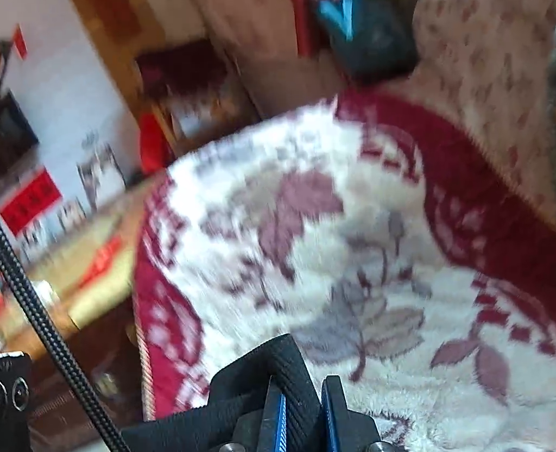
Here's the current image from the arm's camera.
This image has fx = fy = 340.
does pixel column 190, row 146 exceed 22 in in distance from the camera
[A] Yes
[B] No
A
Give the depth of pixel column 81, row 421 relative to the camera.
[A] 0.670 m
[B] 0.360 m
A
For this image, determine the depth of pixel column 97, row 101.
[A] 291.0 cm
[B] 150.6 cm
B
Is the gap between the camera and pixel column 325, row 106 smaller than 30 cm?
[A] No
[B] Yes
A
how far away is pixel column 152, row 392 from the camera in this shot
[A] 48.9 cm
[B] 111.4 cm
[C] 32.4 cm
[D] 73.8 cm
C
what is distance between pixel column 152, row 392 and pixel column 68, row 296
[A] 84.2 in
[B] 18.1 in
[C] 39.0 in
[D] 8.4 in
B
